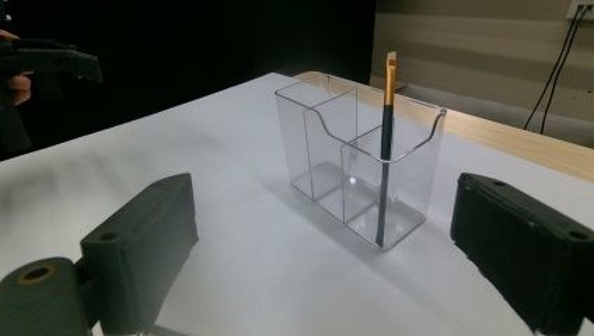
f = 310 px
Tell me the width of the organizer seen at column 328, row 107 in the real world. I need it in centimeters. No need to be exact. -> About 13 centimeters.
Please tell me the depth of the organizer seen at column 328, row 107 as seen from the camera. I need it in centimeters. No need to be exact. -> About 25 centimeters.
